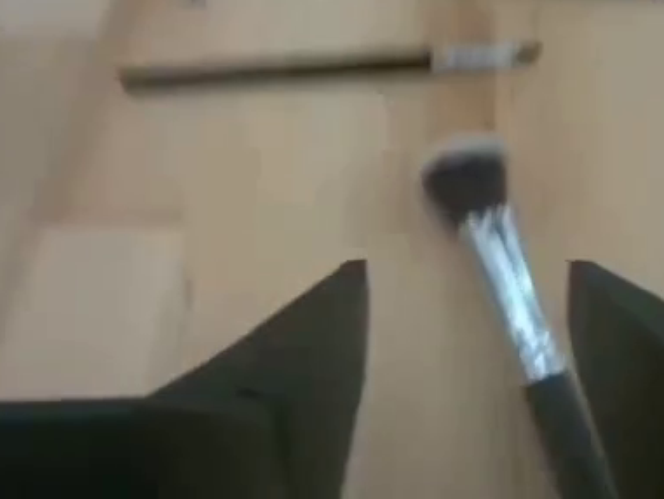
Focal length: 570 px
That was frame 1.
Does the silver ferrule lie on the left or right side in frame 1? Right.
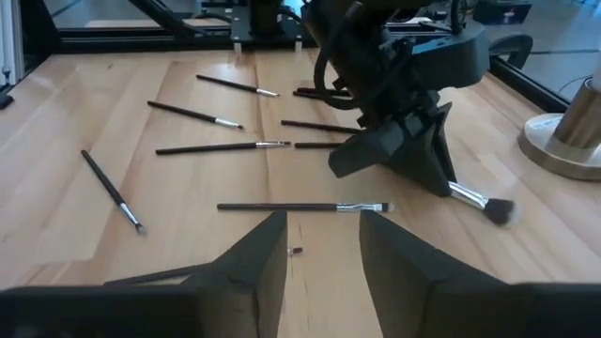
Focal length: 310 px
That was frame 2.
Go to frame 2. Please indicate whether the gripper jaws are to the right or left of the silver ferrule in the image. Left.
